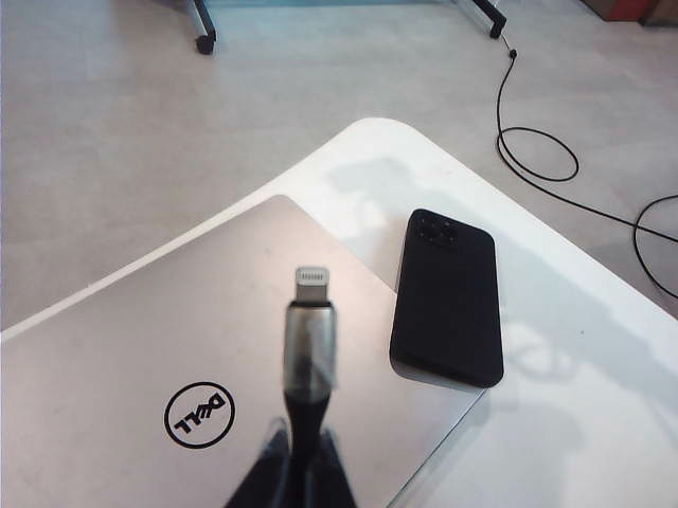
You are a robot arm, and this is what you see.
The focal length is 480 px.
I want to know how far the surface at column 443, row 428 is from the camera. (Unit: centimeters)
31.1
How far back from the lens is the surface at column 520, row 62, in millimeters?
2051
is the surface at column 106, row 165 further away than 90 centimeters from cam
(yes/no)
Yes.
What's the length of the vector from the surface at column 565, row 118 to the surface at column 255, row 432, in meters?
1.903
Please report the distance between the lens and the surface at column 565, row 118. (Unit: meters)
1.850
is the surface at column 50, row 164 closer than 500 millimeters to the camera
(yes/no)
No.
